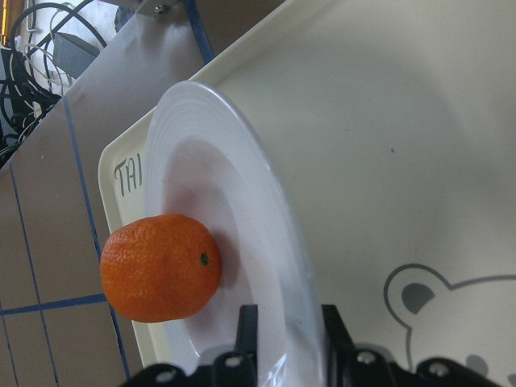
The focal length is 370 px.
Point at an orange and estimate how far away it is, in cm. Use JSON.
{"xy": [160, 261], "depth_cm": 20.8}
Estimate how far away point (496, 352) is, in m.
0.167
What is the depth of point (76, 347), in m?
0.494
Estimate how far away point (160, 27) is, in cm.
30.1
